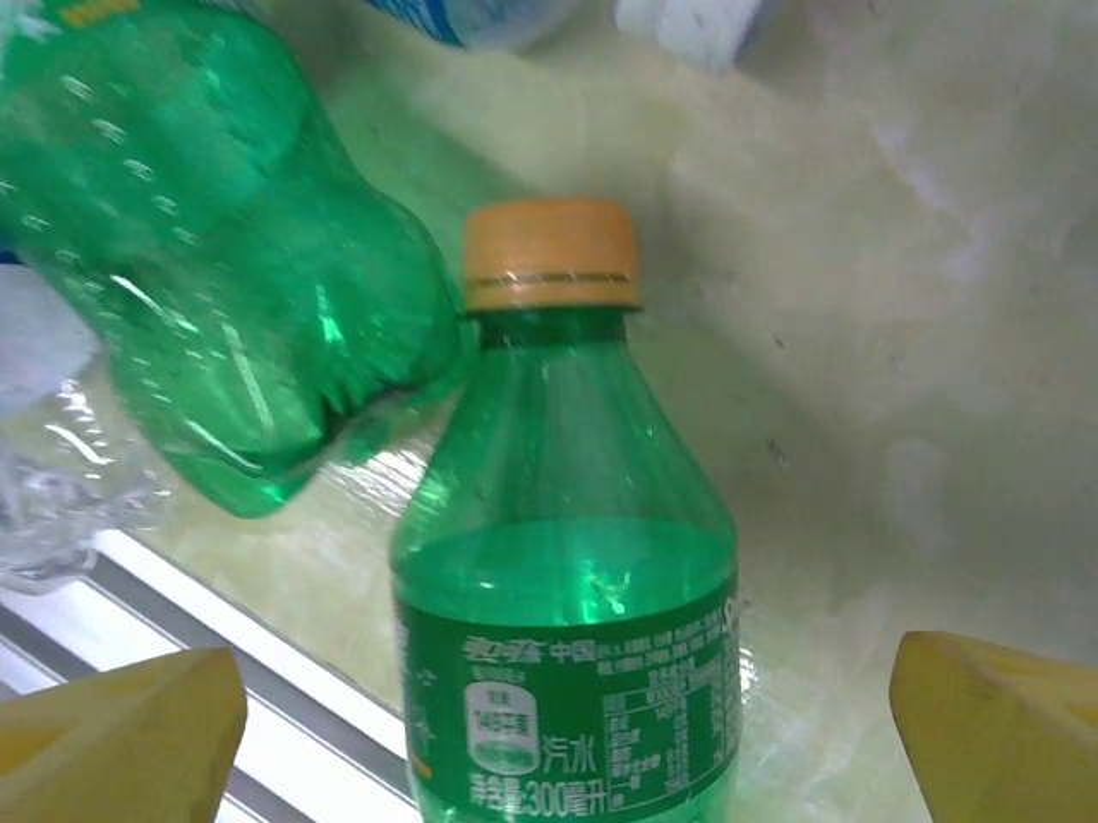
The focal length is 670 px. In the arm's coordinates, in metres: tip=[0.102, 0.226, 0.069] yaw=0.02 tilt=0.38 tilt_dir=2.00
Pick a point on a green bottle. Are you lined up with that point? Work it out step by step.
Green bottle: pixel (567, 652)
Where the gripper would land: (567, 669)
Gap right in the picture ≈ 0.000 m
Gap up in the picture ≈ 0.003 m
Picture right, in the arm's axes = (cos(yaw), sin(yaw)) = (cos(0.02), sin(0.02)) = (1.000, 0.020)
Picture up, in the arm's axes = (-sin(yaw), cos(yaw)) = (-0.020, 1.000)
Move = gap right · picture right + gap up · picture up = 0.000 · (1.000, 0.020) + 0.003 · (-0.020, 1.000) = (0.000, 0.003) m
Goal = tip + move = (0.102, 0.226) + (0.000, 0.003) = (0.102, 0.229) m
Distance to move = √(0.000² + 0.003²) = 0.003 m
Lined up (within 0.02 m)? 0.003 < 0.02, so yes
